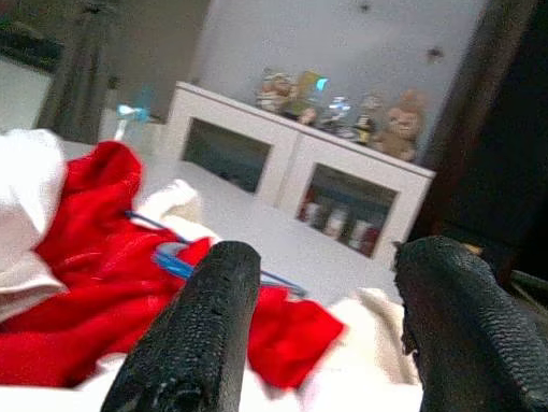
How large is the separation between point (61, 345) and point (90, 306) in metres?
0.03

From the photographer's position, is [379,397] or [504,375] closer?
[504,375]

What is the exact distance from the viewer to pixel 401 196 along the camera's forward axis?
112.0 cm

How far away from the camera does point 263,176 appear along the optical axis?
46.78 inches

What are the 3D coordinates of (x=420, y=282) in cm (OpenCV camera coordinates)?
(3.0, 1.6, 8.8)

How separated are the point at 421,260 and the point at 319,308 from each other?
0.26 meters

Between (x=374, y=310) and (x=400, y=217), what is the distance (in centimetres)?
78.8

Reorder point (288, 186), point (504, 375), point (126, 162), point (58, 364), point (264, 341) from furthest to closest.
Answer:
point (288, 186), point (126, 162), point (264, 341), point (58, 364), point (504, 375)

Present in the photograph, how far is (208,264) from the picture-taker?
0.09m

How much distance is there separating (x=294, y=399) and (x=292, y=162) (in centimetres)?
95.2

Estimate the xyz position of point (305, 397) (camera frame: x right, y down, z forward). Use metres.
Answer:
(0.018, 0.111, 0.247)

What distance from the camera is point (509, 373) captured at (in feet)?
0.19

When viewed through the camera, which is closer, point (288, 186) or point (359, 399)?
point (359, 399)

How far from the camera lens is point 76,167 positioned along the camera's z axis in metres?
0.37

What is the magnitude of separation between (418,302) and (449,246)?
0.01 m

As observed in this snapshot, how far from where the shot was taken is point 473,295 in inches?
2.77

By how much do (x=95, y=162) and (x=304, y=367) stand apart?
0.25 meters

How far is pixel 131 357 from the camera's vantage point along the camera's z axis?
63mm

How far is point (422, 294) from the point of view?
3.41 inches

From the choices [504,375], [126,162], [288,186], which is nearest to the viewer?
[504,375]

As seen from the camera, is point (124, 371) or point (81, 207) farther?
point (81, 207)

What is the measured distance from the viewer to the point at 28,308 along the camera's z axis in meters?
0.22

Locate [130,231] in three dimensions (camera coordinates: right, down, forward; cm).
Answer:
(-10.7, 1.9, 32.7)
